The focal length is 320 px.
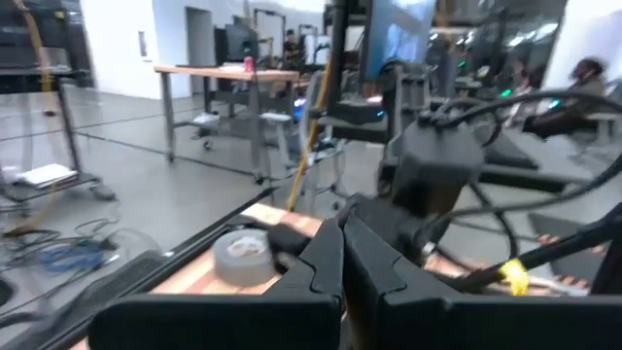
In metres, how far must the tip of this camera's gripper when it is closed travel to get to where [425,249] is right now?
0.124

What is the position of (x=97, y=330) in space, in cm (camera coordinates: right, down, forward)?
(-2.4, 1.7, 3.4)

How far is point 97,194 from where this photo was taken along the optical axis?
2.421 m

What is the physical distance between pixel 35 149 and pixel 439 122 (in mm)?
3722

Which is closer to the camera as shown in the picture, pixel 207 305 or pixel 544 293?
pixel 207 305

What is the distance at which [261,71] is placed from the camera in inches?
108.36

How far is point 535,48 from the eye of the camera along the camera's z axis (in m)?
4.077

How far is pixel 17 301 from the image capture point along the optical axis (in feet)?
4.792

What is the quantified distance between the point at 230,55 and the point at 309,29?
5.555 ft

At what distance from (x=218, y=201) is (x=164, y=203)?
1.309 feet

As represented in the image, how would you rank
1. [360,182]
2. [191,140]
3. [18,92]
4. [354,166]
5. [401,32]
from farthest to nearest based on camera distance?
[191,140] > [354,166] > [360,182] > [18,92] > [401,32]

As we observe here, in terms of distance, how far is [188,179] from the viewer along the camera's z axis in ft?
9.313

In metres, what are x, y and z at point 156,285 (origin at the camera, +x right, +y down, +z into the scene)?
(-0.295, 0.203, 0.590)

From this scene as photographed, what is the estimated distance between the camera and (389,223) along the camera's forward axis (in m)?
0.209

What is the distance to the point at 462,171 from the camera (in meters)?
0.224

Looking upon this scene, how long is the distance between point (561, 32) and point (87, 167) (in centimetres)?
571.9

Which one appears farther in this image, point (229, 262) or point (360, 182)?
point (360, 182)

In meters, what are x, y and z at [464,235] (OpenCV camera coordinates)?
(1.065, 0.410, 2.215)

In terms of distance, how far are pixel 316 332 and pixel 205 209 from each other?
2458mm

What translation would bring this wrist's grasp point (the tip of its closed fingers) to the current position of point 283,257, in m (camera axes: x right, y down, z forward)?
(-0.036, 0.050, 0.166)

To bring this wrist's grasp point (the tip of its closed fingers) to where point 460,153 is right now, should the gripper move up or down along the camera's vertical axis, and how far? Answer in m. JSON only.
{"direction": "up", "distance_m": 0.037}

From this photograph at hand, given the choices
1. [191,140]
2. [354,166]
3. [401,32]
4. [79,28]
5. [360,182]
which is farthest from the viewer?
[79,28]

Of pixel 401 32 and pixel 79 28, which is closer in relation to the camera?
pixel 401 32

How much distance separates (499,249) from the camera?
81.65 inches

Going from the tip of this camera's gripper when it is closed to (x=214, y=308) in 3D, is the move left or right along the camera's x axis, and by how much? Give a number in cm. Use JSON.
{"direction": "left", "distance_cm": 2.1}

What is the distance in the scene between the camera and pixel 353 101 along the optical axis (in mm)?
971

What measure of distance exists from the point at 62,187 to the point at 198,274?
229.4 cm
